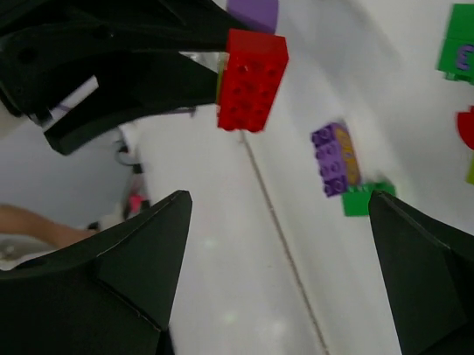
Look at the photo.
### In terms of horizontal position, is the red lego at <257, 62> to the right of the gripper?
[A] Yes
[B] No
B

### With a forward move of 5 cm, do the fingertips end up beyond where they'd be level with the red lego at <257, 62>?
[A] No
[B] Yes
A

